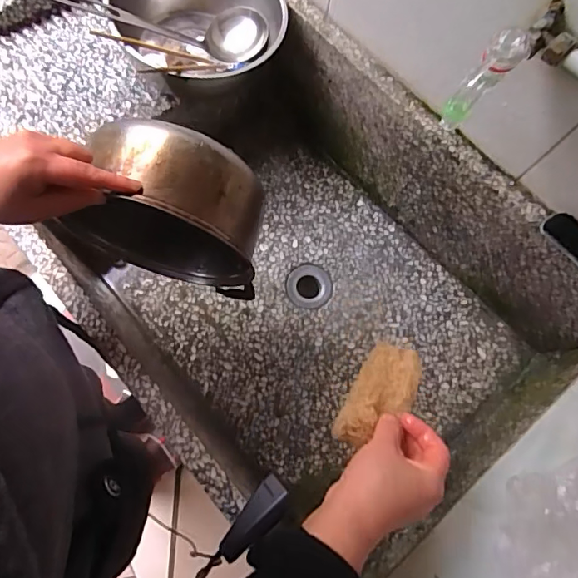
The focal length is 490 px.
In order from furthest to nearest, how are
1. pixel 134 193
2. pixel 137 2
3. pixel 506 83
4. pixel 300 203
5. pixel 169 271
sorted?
pixel 300 203
pixel 137 2
pixel 169 271
pixel 506 83
pixel 134 193

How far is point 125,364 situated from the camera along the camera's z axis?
20.15 inches

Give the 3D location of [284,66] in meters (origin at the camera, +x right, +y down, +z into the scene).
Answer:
(-0.007, -0.324, 0.699)

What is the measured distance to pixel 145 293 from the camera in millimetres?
734

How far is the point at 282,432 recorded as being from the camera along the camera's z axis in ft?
2.312

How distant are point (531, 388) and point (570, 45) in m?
0.436

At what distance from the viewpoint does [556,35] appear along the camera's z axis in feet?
1.399

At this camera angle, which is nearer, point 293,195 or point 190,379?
point 190,379

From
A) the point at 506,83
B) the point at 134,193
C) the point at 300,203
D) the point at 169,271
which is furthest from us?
the point at 300,203

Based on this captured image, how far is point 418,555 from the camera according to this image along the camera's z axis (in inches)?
19.75

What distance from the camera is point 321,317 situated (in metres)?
0.753

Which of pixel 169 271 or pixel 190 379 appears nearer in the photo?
pixel 169 271

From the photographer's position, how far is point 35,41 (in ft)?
2.102

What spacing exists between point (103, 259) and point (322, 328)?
0.344 meters

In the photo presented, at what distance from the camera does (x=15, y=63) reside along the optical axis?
0.624 m

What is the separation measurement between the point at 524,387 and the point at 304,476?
1.048 feet

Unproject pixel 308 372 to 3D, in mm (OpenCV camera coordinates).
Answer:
(26, 121, 732)

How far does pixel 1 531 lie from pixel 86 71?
2.076ft

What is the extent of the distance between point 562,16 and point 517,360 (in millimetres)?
484

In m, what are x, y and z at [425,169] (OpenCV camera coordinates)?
(0.181, -0.161, 0.665)

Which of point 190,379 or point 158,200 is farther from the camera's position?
point 190,379

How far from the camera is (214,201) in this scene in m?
0.426

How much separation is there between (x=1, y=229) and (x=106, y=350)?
0.598ft
